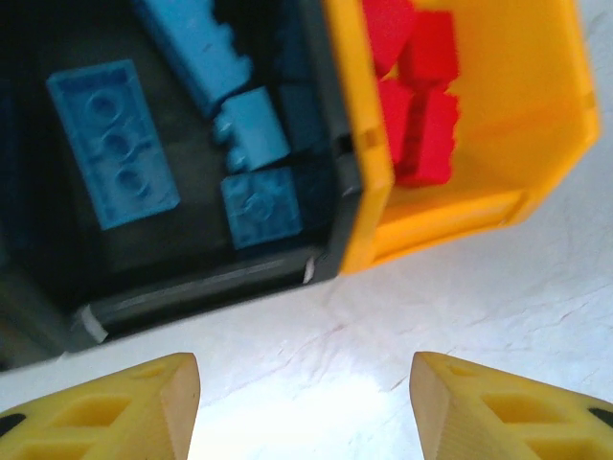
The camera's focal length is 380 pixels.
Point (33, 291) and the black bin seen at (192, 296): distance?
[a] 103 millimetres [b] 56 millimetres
b
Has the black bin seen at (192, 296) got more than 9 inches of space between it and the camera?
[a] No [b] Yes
a
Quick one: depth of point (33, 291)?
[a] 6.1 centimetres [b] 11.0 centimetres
b
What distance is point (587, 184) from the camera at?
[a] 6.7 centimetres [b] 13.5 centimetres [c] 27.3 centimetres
c
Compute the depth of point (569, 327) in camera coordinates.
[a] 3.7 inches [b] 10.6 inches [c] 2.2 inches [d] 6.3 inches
b
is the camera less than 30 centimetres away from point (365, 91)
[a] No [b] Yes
b
